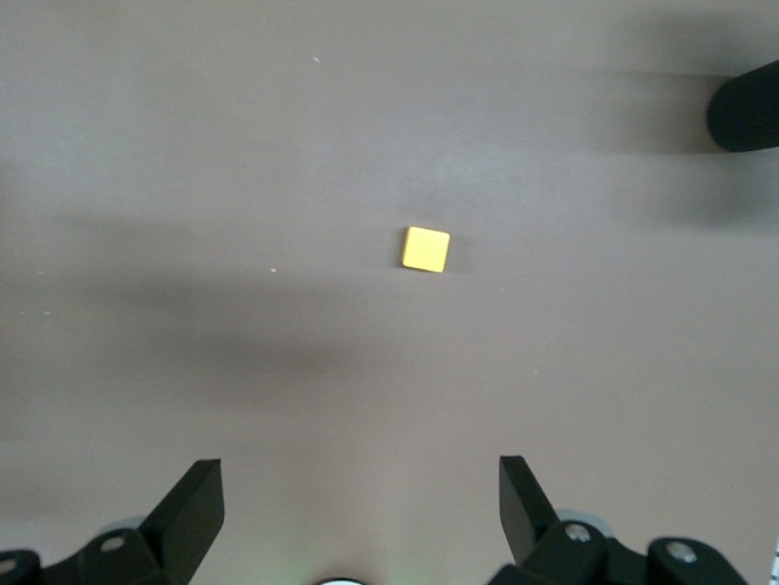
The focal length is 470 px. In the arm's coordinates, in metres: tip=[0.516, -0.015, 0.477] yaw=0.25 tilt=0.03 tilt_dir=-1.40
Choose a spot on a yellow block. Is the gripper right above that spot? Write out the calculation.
Yellow block: at (426, 249)
Spot straight below the gripper: (381, 288)
Error right in the picture ≈ 0.057 m
Error up in the picture ≈ 0.053 m
Picture right, in the arm's axes = (cos(yaw), sin(yaw)) = (cos(0.25), sin(0.25)) = (0.969, 0.247)
Picture up, in the arm's axes = (-sin(yaw), cos(yaw)) = (-0.247, 0.969)
Move = error right * picture right + error up * picture up = 0.057 * (0.969, 0.247) + 0.053 * (-0.247, 0.969) = (0.042, 0.065) m
New position = tip + move = (0.516, -0.015) + (0.042, 0.065) = (0.558, 0.050) m
Distance to move = sqrt(0.042^2 + 0.065^2) = 0.077 m
Lined up (within 0.02 m)? 0.077 >= 0.02, so no
